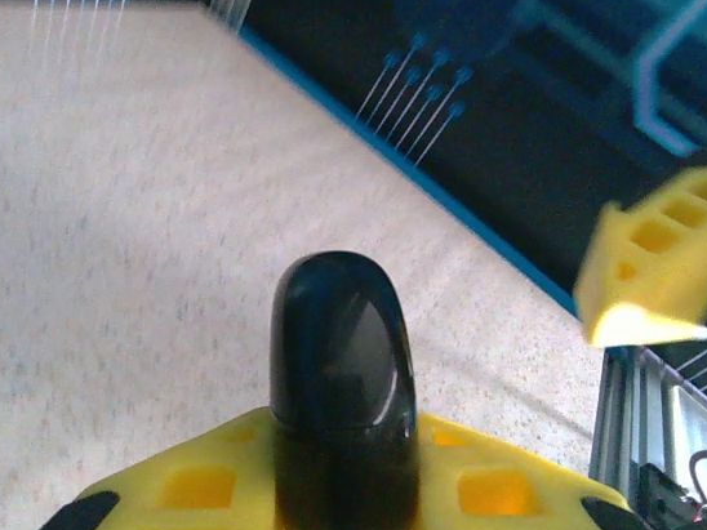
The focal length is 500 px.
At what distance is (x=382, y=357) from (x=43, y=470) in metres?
0.246

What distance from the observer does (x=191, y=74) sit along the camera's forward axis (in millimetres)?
559

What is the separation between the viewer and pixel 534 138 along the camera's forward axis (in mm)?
618

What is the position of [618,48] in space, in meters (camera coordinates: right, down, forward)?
(0.288, -0.236, 0.544)

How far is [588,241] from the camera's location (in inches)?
24.93

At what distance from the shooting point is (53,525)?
56 mm

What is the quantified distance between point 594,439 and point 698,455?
8.6 centimetres

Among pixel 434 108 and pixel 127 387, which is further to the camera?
pixel 434 108

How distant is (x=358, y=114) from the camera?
2.343 ft

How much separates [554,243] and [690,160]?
0.530 metres

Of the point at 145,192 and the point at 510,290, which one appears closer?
the point at 145,192

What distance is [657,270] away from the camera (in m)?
0.129

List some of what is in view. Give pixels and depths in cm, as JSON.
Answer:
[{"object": "glossy black round case", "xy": [341, 373], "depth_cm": 6.5}]

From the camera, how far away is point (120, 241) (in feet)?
1.159

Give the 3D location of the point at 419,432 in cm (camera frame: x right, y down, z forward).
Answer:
(1.0, 2.6, 7.9)

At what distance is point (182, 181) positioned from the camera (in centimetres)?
43.0

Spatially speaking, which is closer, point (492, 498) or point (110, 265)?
point (492, 498)

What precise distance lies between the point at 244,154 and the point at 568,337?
41.0cm
